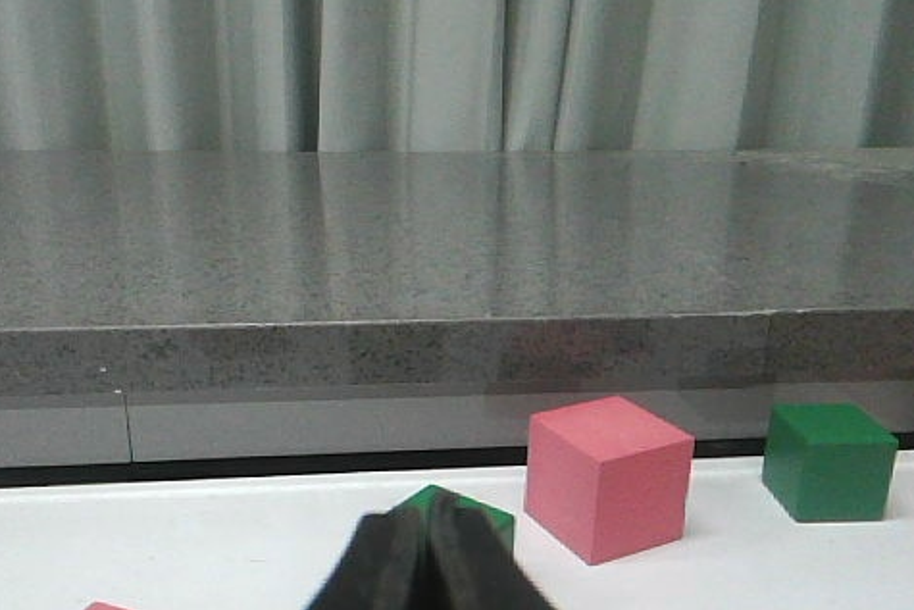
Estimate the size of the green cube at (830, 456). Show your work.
Actual span ≈ 6.3 cm
Opposite edges: (830, 405), (830, 520)
Span in pixels = 520 - 405 = 115 px
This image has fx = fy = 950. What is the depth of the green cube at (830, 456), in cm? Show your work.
Distance = focal length * actual span / span in pixels = 950 * 6.3 / 115 = 52.0 cm
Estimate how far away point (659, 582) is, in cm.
46.1
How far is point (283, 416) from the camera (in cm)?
54.3
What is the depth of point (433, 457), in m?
0.565
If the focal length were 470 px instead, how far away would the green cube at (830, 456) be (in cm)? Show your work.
Distance = focal length * actual span / span in pixels = 470 * 6.3 / 115 = 25.7 cm
